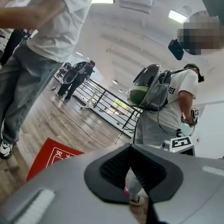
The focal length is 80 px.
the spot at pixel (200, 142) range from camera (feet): 3.5
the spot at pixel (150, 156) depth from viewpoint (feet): 0.2
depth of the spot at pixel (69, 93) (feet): 8.2
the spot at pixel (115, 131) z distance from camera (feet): 9.0
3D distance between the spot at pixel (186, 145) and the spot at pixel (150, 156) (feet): 0.5
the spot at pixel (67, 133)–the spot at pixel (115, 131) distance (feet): 5.7
